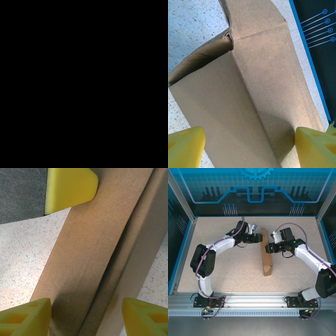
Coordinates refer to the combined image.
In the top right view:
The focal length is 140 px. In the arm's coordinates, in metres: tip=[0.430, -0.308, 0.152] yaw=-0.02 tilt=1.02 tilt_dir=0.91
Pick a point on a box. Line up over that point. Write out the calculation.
Box: at (251, 70)
Spot straight below the gripper: (249, 133)
Gap right in the image ≈ -0.017 m
Gap up in the image ≈ 0.037 m
Image right, in the arm's axes = (cos(yaw), sin(yaw)) = (cos(-0.02), sin(-0.02)) = (1.000, -0.020)
Image up, in the arm's axes = (-sin(yaw), cos(yaw)) = (0.020, 1.000)
Move = gap right × image right + gap up × image up = -0.017 × (1.000, -0.020) + 0.037 × (0.020, 1.000) = (-0.016, 0.037) m
New position = tip + move = (0.430, -0.308) + (-0.016, 0.037) = (0.414, -0.271) m
Length of the move = √((-0.016)² + 0.037²) = 0.040 m
Lined up to begin with (within 0.02 m)? 0.040 ≥ 0.02, so no
